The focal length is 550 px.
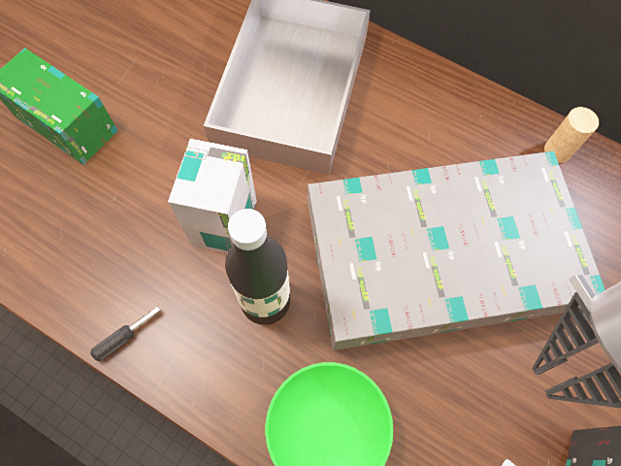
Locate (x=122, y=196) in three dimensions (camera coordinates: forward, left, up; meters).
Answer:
(0.710, 0.242, 0.047)

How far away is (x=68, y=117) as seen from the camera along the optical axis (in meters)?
0.66

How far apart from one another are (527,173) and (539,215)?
5.6cm

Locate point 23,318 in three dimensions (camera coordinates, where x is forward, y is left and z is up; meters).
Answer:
(0.650, 0.336, -0.101)

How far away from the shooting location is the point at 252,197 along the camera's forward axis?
0.68 metres

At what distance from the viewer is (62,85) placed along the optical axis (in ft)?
2.23

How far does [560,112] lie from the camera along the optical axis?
96.7cm

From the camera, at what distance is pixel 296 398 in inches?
23.91

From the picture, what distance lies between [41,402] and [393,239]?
3.967 ft

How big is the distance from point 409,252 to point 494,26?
0.49 m

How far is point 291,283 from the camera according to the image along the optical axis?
669 mm

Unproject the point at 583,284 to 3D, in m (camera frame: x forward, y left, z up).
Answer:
(0.359, -0.180, -0.034)

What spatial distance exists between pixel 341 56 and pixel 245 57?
0.14 metres

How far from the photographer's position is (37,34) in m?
0.81

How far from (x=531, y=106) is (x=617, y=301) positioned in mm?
518

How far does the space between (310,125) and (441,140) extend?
181 mm

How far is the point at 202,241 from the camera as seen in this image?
0.66 meters

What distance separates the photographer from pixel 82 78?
779 mm
